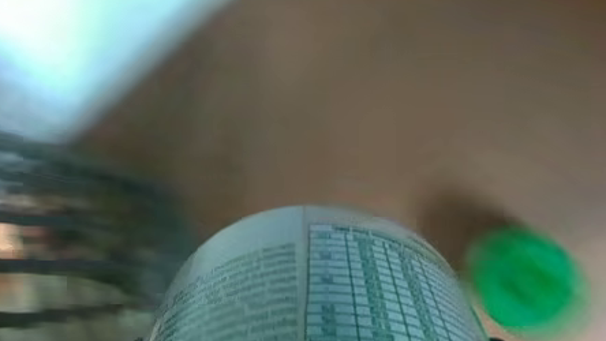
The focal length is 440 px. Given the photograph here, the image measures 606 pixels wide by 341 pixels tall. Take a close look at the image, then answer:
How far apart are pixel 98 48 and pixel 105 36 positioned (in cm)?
2.0

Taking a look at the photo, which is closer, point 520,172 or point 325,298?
point 325,298

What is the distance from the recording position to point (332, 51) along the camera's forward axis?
472mm

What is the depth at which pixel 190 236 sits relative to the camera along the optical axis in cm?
47.6

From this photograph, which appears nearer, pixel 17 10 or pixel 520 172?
pixel 520 172

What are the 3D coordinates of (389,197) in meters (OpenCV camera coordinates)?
(0.083, 0.026, 0.417)

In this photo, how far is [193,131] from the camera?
537 millimetres

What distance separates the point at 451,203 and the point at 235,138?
248mm

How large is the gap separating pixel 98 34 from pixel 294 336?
0.514 m

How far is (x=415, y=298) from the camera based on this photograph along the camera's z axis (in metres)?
0.071

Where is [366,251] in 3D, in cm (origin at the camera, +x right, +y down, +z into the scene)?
(1.1, 1.5, 7.8)

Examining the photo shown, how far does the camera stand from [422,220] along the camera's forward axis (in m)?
0.399

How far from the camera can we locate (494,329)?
35.8 centimetres

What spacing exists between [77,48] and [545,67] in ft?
1.544

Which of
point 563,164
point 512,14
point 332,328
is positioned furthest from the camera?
point 512,14

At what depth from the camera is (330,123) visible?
45.8 centimetres

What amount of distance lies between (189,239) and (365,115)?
223mm

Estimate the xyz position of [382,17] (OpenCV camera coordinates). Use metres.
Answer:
(0.081, -0.154, 0.453)

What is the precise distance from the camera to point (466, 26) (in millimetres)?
414

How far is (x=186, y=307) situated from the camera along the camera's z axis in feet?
0.250

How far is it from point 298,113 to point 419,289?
1.349ft

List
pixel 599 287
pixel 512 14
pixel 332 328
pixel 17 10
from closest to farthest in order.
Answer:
pixel 332 328 → pixel 599 287 → pixel 512 14 → pixel 17 10

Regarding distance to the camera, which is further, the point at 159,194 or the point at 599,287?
the point at 159,194
